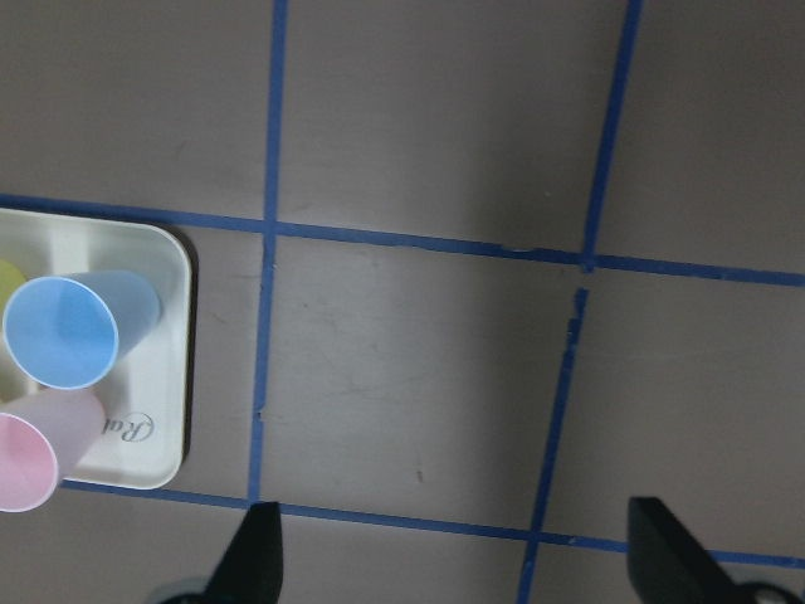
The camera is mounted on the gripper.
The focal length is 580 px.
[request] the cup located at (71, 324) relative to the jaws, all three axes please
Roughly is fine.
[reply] 26 cm left, 1 cm up, 26 cm forward
